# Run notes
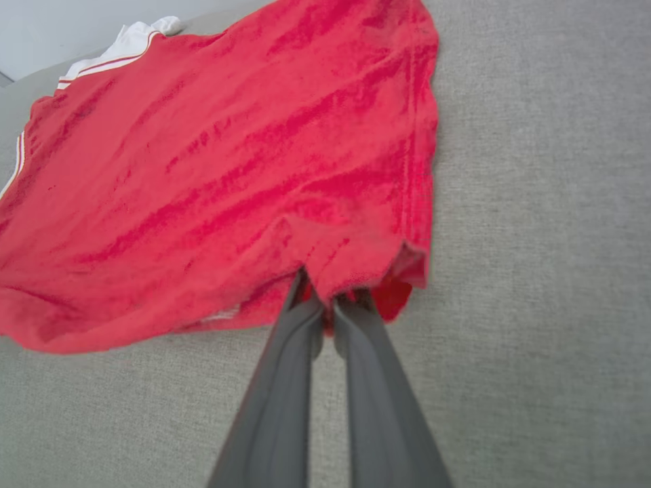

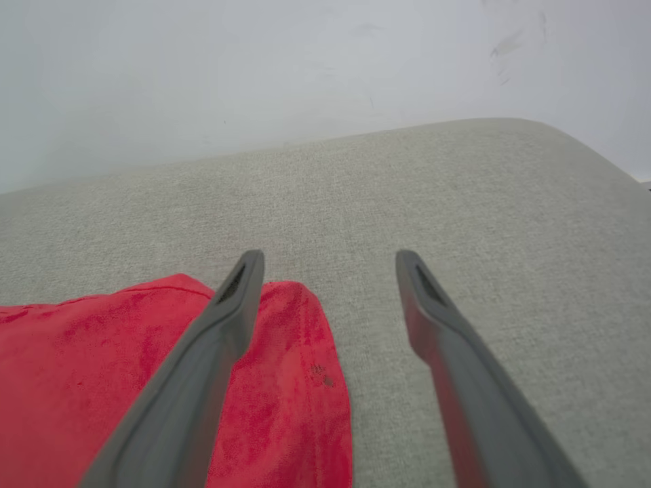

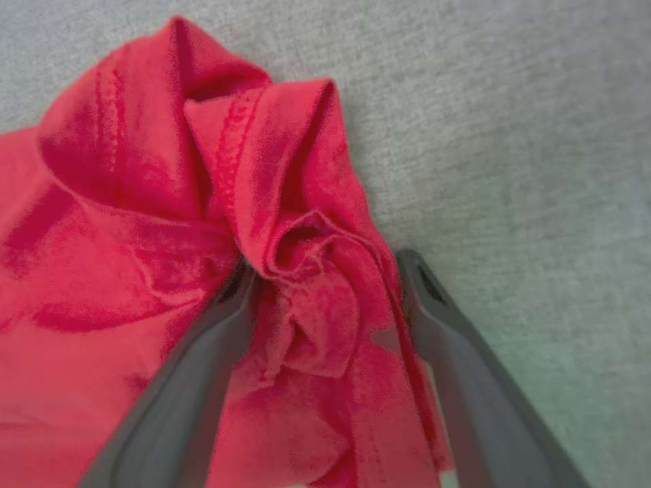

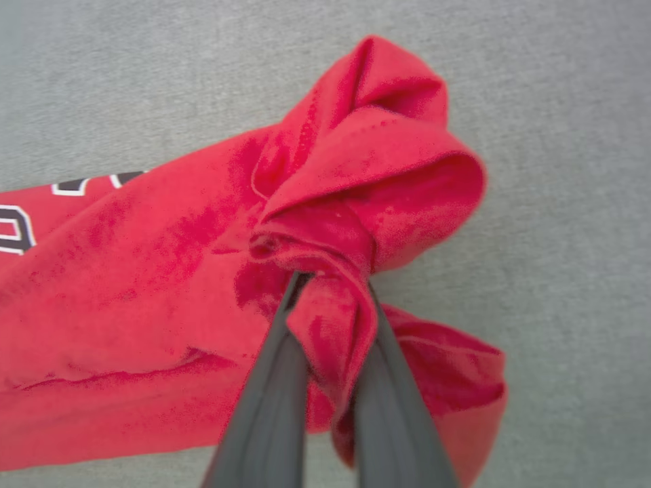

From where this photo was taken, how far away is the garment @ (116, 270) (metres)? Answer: 0.145
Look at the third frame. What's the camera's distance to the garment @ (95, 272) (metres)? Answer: 0.109
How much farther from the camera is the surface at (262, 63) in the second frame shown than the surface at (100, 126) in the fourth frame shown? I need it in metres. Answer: 0.291
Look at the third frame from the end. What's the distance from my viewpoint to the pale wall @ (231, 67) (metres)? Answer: 0.465
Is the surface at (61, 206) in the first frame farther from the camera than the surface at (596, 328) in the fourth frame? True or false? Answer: True.
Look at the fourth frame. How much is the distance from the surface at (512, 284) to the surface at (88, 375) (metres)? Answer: 0.182
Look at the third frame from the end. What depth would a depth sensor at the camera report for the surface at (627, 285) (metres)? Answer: 0.186
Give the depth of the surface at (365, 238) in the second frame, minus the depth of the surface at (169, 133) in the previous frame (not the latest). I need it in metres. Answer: 0.147
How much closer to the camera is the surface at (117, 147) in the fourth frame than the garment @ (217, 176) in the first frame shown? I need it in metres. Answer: 0.066
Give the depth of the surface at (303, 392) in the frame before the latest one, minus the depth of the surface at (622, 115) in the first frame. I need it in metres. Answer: -0.068
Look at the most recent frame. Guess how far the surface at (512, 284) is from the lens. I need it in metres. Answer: 0.130
